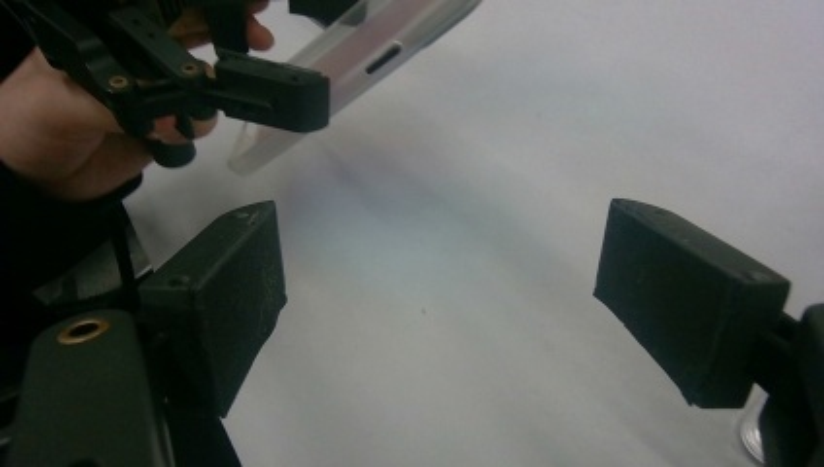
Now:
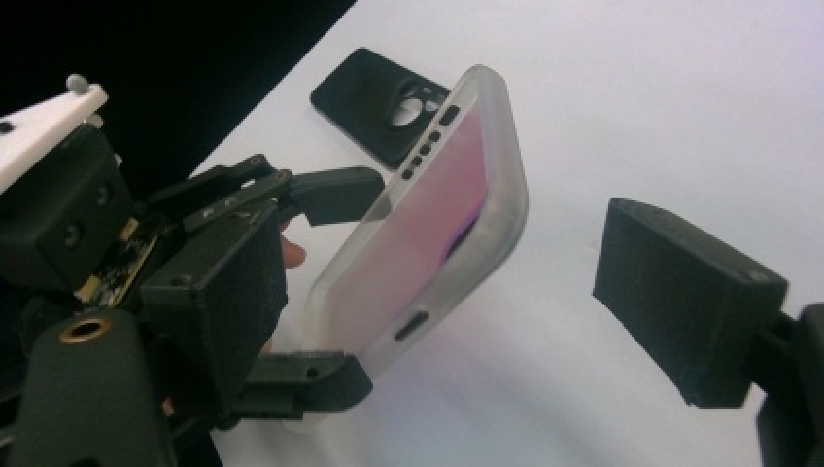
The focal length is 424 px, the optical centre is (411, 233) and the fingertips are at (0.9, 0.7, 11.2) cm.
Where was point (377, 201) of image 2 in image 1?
[355, 7]
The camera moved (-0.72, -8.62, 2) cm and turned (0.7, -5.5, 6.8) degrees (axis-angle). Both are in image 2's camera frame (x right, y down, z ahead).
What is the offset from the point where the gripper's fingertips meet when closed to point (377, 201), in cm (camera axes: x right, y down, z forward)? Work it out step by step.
Match in image 1: (355, 7)
Lens distortion: small
Corrected for the turn = (355, 7) rotated by (-0.7, 5.5, -6.8) degrees = (371, 22)
Parallax in y = 22 − 201 = -179 px
Pixels from centre = 22 − 233 = -211 px
Depth = (focal length × move down − pixels from centre × move ahead) / parallax = (424 × (-8.62) − (-211) × 2) / (-179) = (-3654.88 − (-422)) / (-179) = -3232.88 / (-179) = 18.1 cm
Right of the camera = (x − centre x) × depth / focal length = (377 − 411) × 18.1 / 424 = -1.5 cm
Down from the camera = (y − centre y) × depth / focal length = (201 − 233) × 18.1 / 424 = -1.4 cm
Offset = (right, down, depth) − fingertips = (-1.5, -1.4, 18.1) − (0.9, 0.7, 11.2) = (-2.4, -2.1, 6.9) cm
If I closed now, would that point be between the fingertips? no
